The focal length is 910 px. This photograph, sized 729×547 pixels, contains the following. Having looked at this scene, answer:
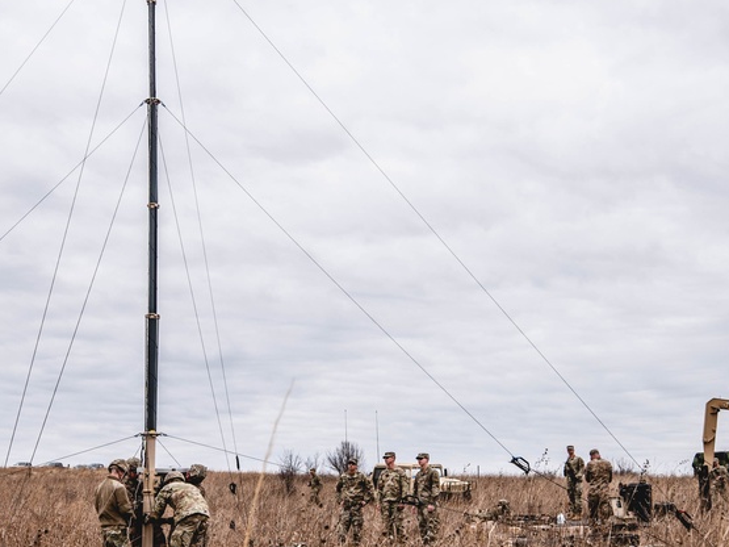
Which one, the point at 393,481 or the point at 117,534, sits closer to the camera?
the point at 117,534

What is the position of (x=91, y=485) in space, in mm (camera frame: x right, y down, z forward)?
(-9420, 7334, 30763)

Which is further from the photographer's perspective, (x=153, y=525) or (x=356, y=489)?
(x=356, y=489)

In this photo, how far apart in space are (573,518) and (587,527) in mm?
8347

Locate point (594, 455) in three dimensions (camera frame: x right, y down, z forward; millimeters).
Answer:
(4706, 3776, 19846)

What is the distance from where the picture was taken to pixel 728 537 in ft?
19.3

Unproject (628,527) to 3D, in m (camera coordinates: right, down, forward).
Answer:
(3.24, 3.16, 11.97)

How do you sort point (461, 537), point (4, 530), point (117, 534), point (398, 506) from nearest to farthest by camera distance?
point (461, 537), point (117, 534), point (4, 530), point (398, 506)

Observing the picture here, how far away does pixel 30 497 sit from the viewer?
2318 cm

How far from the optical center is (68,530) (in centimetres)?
1444

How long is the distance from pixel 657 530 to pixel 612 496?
9.46m

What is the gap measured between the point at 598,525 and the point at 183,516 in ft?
14.4

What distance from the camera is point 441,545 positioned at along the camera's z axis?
7.48 m

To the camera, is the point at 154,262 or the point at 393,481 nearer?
the point at 154,262

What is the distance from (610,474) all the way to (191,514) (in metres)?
12.0

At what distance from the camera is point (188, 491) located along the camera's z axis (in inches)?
402

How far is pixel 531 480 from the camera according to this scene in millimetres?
29733

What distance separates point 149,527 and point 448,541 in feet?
12.2

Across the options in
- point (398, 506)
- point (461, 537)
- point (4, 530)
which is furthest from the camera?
point (398, 506)

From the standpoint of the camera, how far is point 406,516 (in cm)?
2000

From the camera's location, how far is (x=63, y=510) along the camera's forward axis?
18096 mm

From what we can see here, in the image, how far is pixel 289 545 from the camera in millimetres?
7864

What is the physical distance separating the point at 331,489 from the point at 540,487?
8292 mm
